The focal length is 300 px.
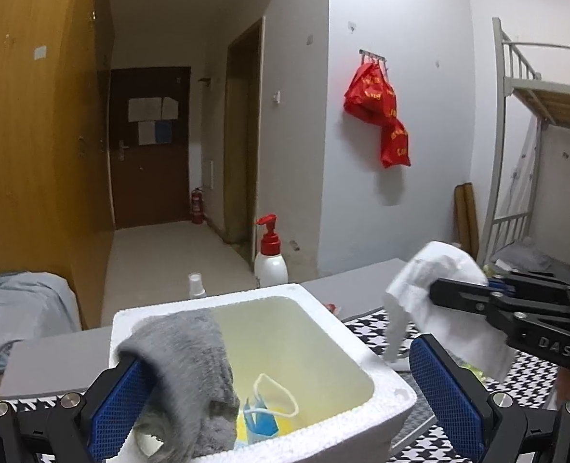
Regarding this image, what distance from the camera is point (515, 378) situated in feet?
1.036

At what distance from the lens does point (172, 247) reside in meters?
2.883

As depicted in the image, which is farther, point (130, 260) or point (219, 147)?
point (219, 147)

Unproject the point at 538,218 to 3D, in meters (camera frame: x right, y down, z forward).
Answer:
(1.955, -0.144, 1.665)

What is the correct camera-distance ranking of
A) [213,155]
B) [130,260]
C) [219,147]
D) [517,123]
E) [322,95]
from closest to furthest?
1. [322,95]
2. [517,123]
3. [130,260]
4. [219,147]
5. [213,155]

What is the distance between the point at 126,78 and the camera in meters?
2.919

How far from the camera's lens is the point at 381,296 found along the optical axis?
1.909 ft

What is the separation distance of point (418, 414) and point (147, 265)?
2554mm

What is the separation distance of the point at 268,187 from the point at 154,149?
2.141 metres

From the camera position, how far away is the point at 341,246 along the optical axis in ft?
5.477

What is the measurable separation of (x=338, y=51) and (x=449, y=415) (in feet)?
5.256

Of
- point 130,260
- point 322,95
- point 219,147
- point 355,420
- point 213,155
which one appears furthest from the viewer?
point 213,155

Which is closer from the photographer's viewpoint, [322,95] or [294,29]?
[322,95]

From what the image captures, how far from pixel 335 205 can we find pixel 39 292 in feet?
4.868

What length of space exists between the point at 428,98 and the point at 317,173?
102.8cm

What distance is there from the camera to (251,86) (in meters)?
2.315

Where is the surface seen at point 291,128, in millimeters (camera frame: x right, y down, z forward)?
(39, -611, 1686)

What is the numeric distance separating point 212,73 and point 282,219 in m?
2.181

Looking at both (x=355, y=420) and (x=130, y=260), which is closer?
(x=355, y=420)

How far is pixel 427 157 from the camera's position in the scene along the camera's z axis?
6.041 ft

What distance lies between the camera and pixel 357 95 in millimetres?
1326

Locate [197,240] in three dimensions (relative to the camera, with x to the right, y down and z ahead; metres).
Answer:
(-0.946, 0.088, 3.113)

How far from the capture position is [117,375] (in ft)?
0.252
